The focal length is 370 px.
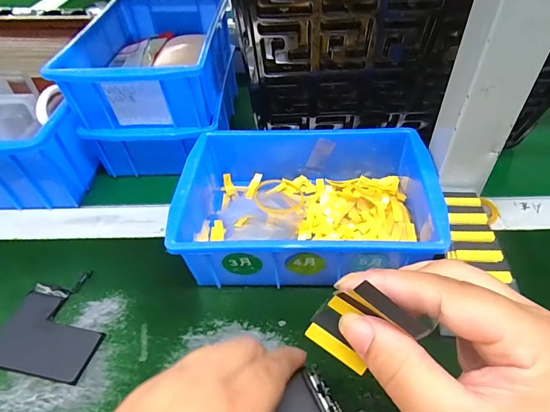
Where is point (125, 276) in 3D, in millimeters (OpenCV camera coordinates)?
(-125, 59, 322)

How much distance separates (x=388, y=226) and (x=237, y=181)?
0.163 m

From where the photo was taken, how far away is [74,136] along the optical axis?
1.199ft

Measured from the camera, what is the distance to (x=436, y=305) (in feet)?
0.423

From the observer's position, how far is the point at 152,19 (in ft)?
1.511

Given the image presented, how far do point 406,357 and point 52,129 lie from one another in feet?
1.091

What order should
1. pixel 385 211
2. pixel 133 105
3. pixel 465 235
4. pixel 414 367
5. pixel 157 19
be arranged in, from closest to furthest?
pixel 414 367 → pixel 465 235 → pixel 385 211 → pixel 133 105 → pixel 157 19

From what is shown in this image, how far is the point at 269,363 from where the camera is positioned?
0.177m

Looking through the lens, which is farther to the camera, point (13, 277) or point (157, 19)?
point (157, 19)

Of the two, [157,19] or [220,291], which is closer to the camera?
[220,291]

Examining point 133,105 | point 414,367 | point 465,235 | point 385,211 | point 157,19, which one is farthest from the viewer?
point 157,19

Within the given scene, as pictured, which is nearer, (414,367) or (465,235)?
(414,367)

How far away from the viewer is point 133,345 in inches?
10.85

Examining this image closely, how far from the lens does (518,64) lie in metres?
0.213

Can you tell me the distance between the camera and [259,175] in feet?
1.201

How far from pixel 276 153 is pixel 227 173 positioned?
0.172 ft

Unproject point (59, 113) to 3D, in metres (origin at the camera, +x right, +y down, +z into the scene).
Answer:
(-0.187, -0.081, 0.340)

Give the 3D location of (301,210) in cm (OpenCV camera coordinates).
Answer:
(2.5, 0.4, 33.5)

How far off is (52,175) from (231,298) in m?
0.202

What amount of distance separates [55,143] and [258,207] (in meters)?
0.184

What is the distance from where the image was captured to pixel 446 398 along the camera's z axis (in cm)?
11.6

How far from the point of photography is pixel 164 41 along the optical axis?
16.72 inches

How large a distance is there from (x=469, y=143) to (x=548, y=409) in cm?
19.4
